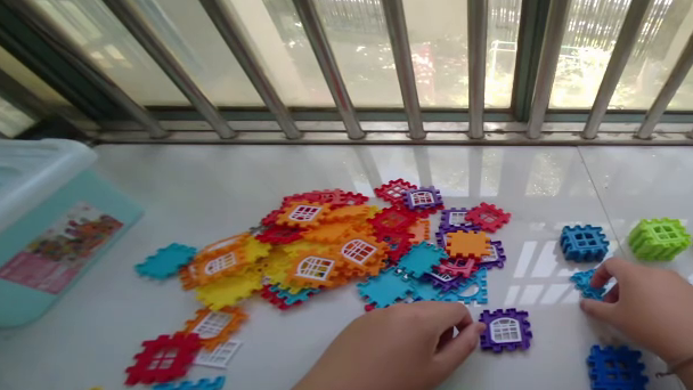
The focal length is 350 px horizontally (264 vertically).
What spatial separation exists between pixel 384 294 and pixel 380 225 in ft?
0.39

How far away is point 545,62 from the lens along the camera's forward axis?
43.9 centimetres

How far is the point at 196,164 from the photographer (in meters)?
0.73

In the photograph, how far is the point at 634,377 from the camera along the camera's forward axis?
0.784 feet

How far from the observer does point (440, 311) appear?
275 mm

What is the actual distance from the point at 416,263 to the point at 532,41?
447 mm

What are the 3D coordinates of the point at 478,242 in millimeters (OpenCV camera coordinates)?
(147, 74, 398)

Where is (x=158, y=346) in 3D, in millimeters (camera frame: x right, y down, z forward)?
(-165, 193, 427)

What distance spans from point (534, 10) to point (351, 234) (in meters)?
0.46

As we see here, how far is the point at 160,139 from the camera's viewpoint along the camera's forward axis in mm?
751

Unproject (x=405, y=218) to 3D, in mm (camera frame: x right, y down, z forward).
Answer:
(73, 40, 476)

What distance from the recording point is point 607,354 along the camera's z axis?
0.26 metres

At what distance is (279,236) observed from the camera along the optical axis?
475 mm

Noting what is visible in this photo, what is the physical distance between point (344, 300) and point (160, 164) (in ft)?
1.56

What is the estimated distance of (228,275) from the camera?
44.9 cm

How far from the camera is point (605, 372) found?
25.1 cm
